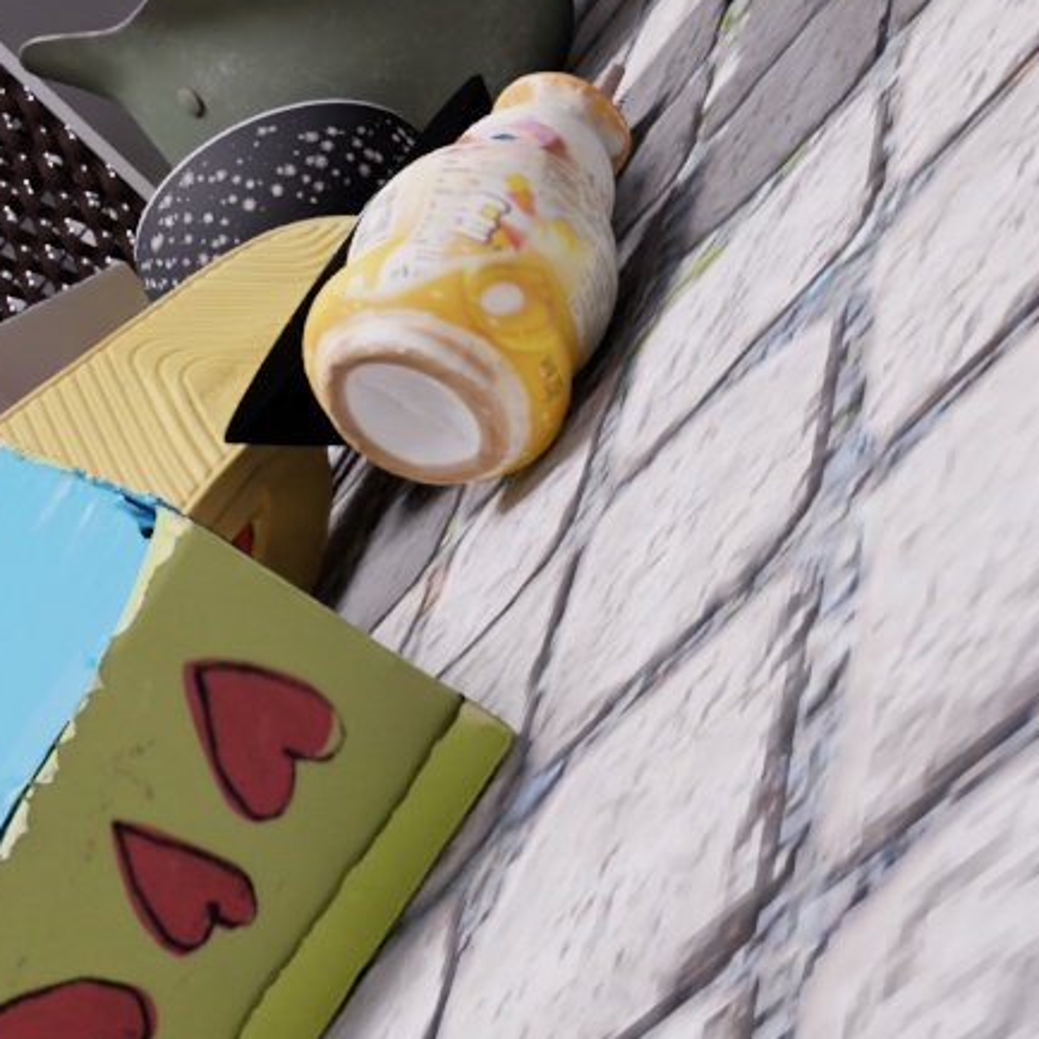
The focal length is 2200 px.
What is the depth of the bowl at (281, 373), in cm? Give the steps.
Edge pixels: (485, 80), (276, 446)
Real size ≈ 11.8 cm
Size in the image = √((485 − 276)² + (446 − 80)²) = 421 px
Depth = focal length × real size ÷ size in the image = 2200 × 11.8 ÷ 421 = 61.7 cm
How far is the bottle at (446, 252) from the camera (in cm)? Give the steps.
Edge pixels: (570, 73), (389, 472)
Real size ≈ 10.3 cm
Size in the image = √((570 − 389)² + (472 − 73)²) = 438 px
Depth = focal length × real size ÷ size in the image = 2200 × 10.3 ÷ 438 = 51.7 cm
